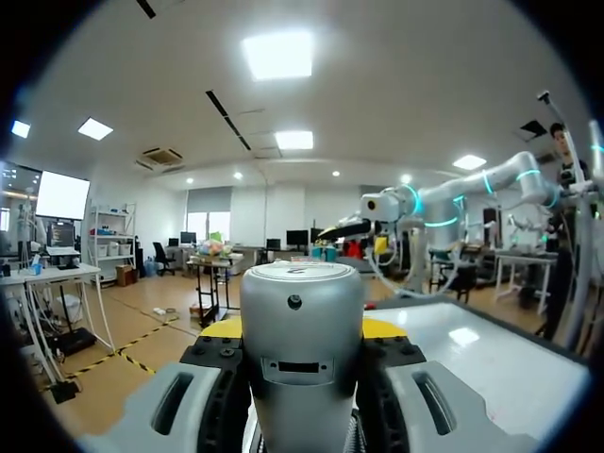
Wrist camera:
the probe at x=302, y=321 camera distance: 65 millimetres
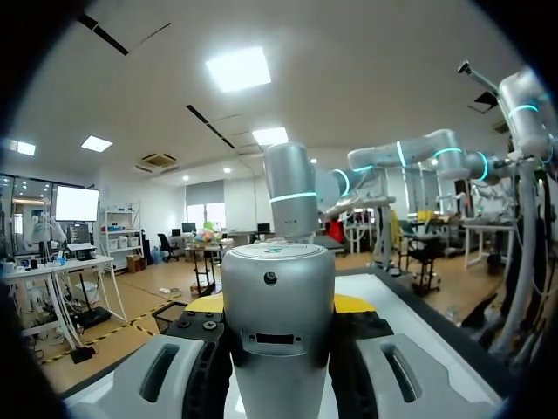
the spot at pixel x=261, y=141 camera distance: 3457 millimetres
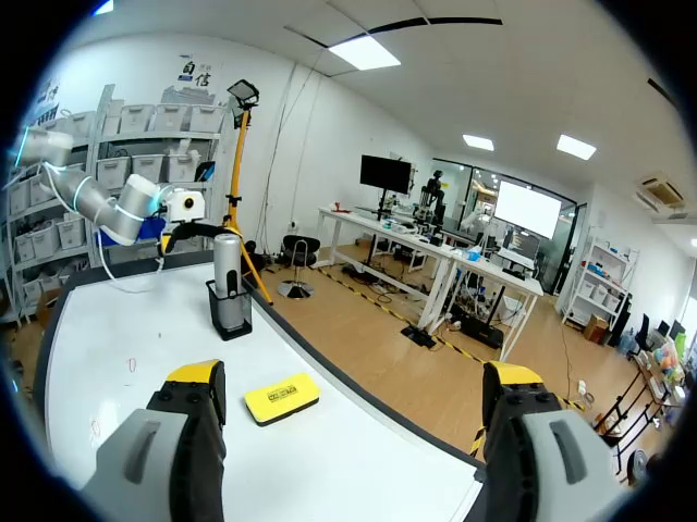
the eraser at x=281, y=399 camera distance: 272 millimetres
